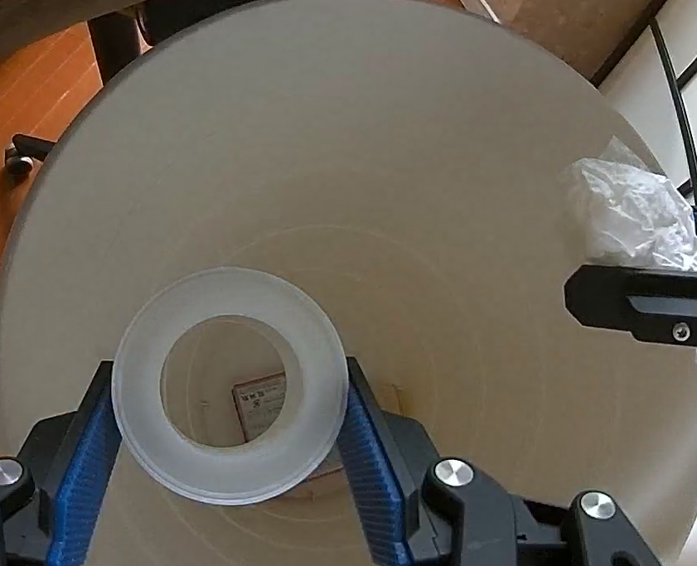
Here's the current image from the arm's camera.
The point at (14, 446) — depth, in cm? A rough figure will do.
About 11 cm from the camera.

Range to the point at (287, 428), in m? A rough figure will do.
The depth is 0.10 m.

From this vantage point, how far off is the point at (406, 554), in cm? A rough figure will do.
It's 7 cm away.

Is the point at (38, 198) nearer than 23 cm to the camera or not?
Yes.

